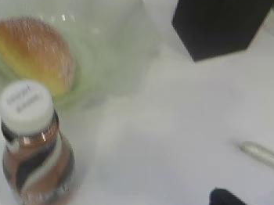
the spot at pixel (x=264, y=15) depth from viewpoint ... 44.3 cm
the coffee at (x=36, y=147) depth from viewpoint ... 24.3 cm
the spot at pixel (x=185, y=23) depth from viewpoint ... 47.1 cm
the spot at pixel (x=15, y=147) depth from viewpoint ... 24.4 cm
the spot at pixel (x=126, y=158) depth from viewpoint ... 38.8 cm
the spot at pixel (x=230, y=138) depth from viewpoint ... 41.8 cm
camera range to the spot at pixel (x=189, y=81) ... 45.3 cm
